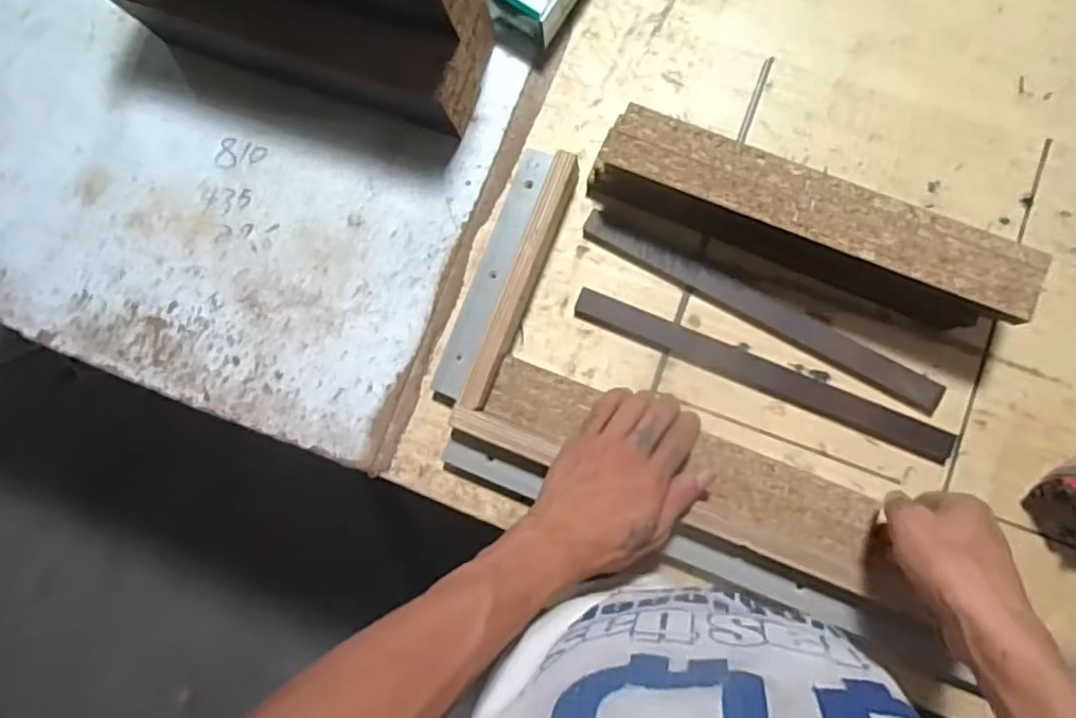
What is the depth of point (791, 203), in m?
0.486
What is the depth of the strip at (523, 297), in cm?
54.7
